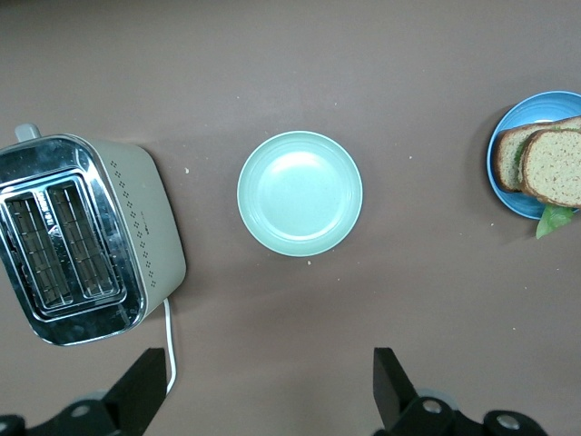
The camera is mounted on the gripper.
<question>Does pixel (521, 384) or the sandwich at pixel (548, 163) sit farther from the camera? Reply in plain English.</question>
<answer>Comparing the sandwich at pixel (548, 163) and pixel (521, 384), the more distant object is pixel (521, 384).</answer>
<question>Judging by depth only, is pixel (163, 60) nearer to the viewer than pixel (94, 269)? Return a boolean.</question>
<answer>False</answer>
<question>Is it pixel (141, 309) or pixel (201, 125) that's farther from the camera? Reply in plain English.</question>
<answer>Of pixel (141, 309) and pixel (201, 125), the more remote from the camera is pixel (201, 125).</answer>
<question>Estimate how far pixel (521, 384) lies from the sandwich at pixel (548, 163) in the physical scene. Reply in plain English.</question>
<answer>The estimated distance from pixel (521, 384) to the sandwich at pixel (548, 163) is 399 mm.</answer>
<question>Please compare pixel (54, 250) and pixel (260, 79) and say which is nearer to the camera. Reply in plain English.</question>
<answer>Comparing pixel (54, 250) with pixel (260, 79), the nearer to the camera is pixel (54, 250).</answer>
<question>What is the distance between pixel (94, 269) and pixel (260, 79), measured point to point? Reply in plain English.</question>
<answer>Measured point to point, pixel (94, 269) and pixel (260, 79) are 366 mm apart.</answer>
